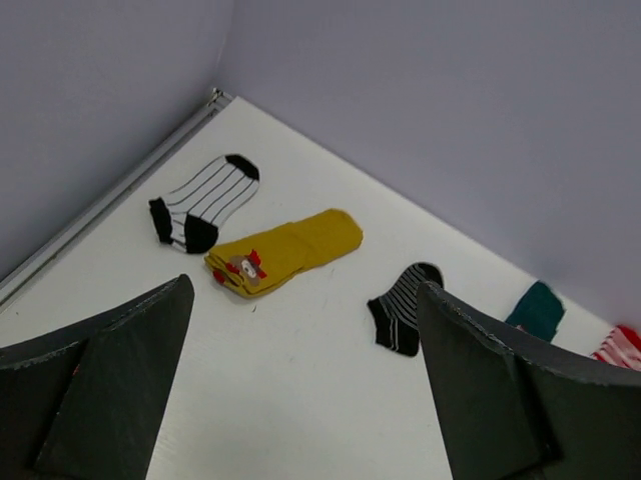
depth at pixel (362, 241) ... 25.8 in
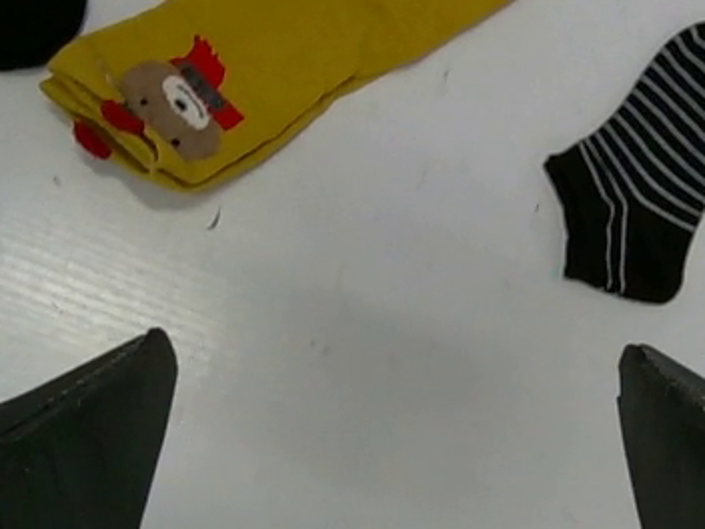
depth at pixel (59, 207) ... 14.0 in
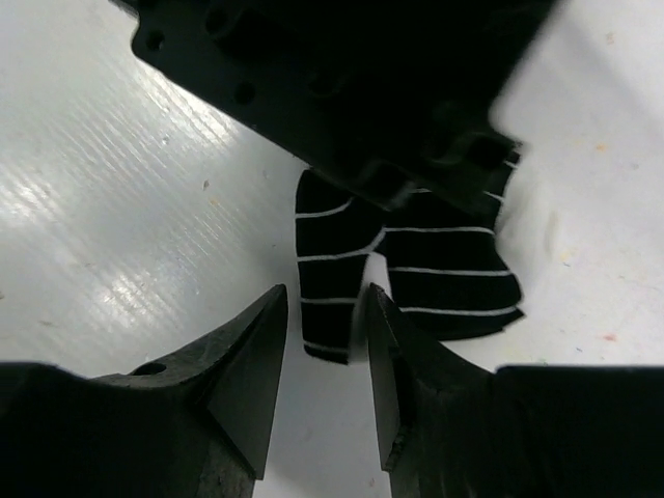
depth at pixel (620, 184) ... 7.9 in
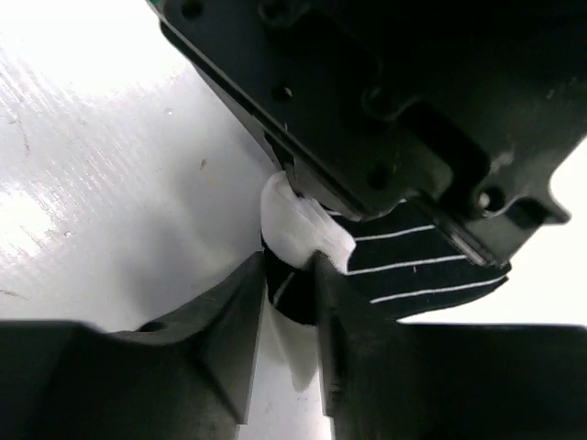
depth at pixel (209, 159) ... 5.6 in
